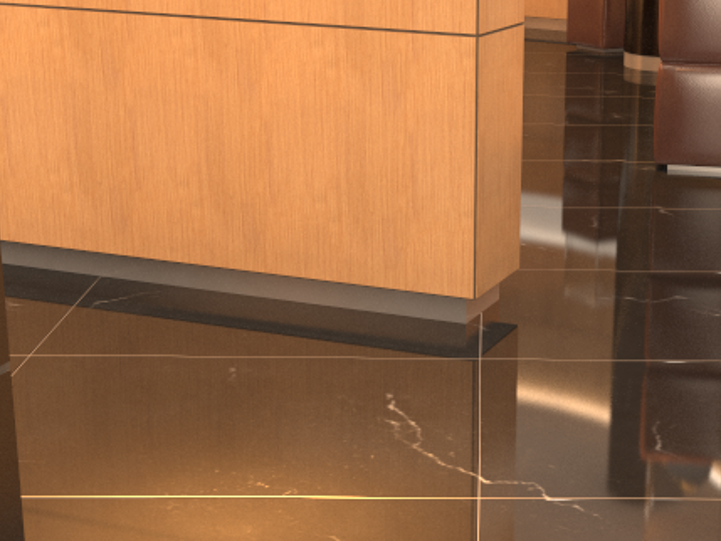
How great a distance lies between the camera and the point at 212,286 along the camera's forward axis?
5203 millimetres

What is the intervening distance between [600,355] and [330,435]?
1.00 metres

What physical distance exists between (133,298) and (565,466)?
6.43ft

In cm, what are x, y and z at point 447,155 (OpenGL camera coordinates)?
(27, 36, -463)

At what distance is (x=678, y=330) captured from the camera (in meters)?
4.71

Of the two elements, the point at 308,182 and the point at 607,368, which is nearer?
the point at 607,368

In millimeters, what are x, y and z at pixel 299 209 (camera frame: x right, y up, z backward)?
(-192, 199, -4910)

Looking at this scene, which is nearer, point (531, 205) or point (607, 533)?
point (607, 533)

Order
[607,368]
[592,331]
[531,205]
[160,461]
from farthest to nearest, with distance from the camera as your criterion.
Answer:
[531,205], [592,331], [607,368], [160,461]

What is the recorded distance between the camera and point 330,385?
4280mm

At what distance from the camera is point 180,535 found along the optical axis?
3.37 m

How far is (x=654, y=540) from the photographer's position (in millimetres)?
3274

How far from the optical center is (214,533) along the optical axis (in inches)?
133

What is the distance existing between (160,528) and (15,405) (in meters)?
0.93

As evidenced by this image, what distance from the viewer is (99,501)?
3.56 m

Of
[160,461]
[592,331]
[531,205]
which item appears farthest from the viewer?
[531,205]

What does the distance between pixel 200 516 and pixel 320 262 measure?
1.59 m

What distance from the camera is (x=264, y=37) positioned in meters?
4.81

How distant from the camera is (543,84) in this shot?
31.7 feet

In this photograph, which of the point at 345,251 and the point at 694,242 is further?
the point at 694,242

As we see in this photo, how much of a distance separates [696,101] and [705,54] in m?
0.22

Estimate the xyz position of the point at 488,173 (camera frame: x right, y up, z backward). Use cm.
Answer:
(40, 30, -468)

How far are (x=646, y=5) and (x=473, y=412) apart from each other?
6.75 metres
